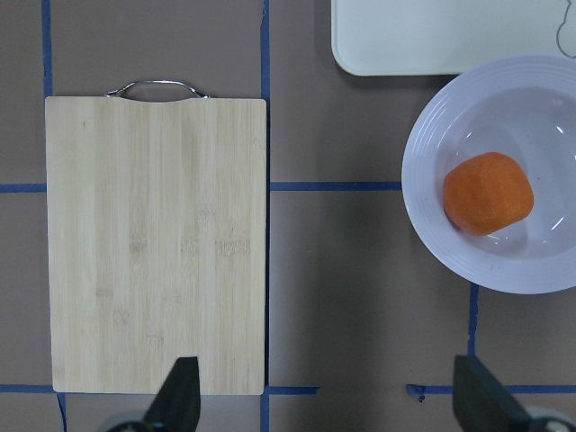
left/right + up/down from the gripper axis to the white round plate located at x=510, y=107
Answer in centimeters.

right by 21.8 centimeters and up by 14.3 centimeters

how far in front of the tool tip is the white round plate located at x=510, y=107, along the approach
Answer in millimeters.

289 millimeters

